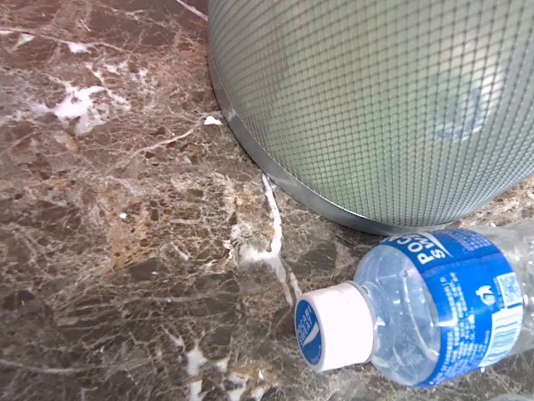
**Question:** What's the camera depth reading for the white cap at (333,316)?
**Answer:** 0.143 m

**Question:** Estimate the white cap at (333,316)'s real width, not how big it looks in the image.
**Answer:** 0.032 m

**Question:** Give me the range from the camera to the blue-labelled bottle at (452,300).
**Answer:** 0.146 m

